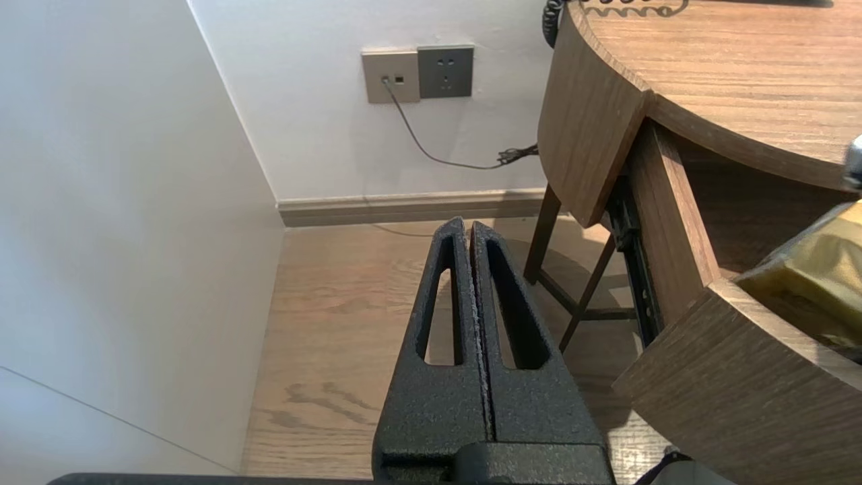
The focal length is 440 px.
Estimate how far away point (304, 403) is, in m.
0.700
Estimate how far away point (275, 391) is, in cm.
71.2
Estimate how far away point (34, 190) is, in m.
0.341
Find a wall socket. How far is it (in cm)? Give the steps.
Pixel: (444, 59)
Endpoints: (418, 72), (472, 70)
Size in the image = √((472 − 418)² + (72 − 70)²) = 54 px
Actual size ≈ 8.2 cm
Distance = focal length × actual size / size in the image = 440 × 8.2 / 54 = 66.8 cm
